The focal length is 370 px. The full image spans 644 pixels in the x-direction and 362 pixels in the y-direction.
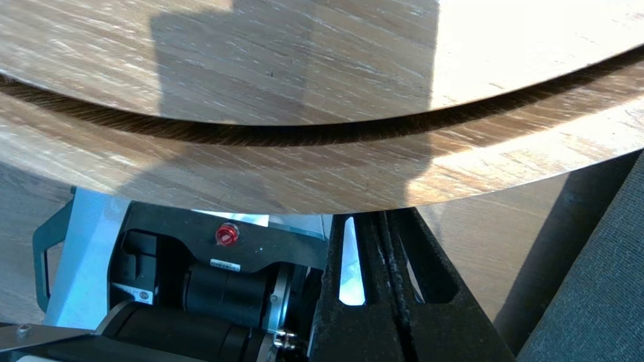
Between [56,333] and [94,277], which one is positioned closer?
[56,333]

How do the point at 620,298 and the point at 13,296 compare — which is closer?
the point at 620,298

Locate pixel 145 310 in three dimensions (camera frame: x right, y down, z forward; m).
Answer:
(-0.198, 0.145, 0.410)

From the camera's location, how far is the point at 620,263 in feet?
1.85

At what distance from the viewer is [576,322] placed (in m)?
0.62

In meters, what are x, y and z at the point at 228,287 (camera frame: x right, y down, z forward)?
(-0.147, 0.167, 0.582)

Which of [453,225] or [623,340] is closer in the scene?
[623,340]

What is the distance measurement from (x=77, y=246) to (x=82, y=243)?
14 millimetres

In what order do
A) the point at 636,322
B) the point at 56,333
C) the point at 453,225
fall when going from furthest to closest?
the point at 453,225
the point at 636,322
the point at 56,333

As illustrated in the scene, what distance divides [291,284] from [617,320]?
0.47 m

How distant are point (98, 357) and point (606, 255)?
27.37 inches

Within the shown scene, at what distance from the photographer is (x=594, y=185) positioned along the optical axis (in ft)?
2.44

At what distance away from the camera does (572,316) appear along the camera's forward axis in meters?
0.63

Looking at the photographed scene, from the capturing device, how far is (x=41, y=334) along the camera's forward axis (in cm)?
31.1

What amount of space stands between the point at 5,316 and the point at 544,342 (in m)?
1.24

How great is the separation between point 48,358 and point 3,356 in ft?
0.10

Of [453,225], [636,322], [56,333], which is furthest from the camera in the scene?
[453,225]

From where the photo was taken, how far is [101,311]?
0.58m

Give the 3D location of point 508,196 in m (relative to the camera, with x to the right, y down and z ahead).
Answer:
(0.376, 0.031, 0.766)

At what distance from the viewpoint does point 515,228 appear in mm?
789

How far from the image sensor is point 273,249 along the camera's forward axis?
0.51m

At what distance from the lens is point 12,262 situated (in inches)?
34.77

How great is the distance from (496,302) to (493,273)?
0.246ft
